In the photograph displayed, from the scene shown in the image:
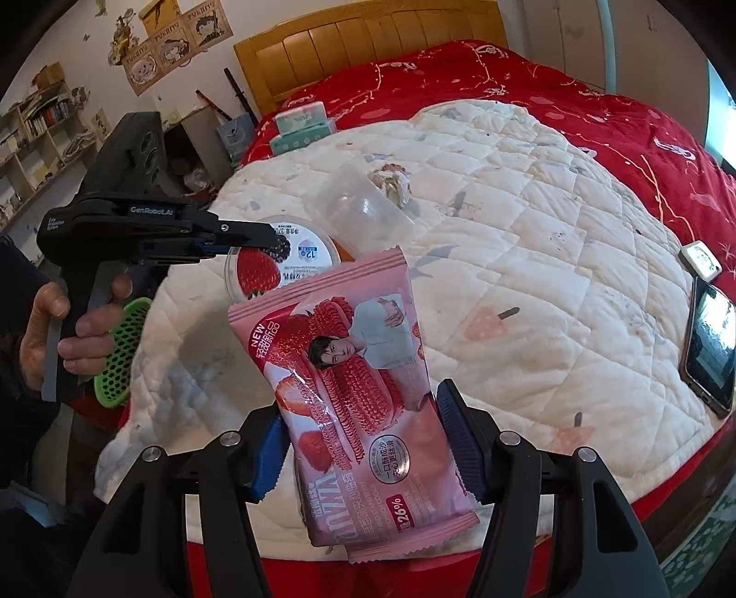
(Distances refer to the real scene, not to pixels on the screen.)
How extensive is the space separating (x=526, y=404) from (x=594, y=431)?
0.047 metres

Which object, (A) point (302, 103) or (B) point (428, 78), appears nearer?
(B) point (428, 78)

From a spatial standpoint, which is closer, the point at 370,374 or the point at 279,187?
the point at 370,374

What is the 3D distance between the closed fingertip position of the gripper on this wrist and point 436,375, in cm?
5.6

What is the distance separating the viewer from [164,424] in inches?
7.92

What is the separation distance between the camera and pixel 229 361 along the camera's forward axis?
0.219 m

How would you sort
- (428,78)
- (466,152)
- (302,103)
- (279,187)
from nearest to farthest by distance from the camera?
(466,152), (279,187), (428,78), (302,103)

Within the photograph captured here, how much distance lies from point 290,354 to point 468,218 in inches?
9.69

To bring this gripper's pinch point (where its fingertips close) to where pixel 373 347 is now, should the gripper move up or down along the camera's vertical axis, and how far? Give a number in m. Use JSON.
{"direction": "up", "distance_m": 0.025}

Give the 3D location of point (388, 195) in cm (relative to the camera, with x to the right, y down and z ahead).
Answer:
(2.1, -12.2, 27.6)

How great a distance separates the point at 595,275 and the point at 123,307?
0.980 metres

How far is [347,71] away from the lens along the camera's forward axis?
112.2 cm

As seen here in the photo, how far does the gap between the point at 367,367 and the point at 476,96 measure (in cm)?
97.0

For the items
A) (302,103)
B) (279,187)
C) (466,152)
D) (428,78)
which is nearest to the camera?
(466,152)

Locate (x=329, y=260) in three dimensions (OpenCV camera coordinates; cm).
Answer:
(-2.9, -4.0, 21.3)

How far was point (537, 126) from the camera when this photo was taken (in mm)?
424

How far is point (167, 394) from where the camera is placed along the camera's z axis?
0.716 ft

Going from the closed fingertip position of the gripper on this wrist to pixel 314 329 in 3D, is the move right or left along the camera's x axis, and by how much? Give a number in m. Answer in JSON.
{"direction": "left", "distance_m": 0.019}

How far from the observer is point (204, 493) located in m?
0.050

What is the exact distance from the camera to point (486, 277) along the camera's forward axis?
196 millimetres

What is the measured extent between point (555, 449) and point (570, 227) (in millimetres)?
232

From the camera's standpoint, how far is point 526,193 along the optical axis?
0.284 meters

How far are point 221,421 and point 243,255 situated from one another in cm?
12.5

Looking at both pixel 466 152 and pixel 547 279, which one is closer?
pixel 547 279

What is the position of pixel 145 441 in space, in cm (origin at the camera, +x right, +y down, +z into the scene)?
(-22.1, 12.8, 19.5)

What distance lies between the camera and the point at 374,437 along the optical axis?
0.090m

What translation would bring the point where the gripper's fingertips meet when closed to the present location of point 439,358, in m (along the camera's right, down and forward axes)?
(0.044, -0.008, 0.043)
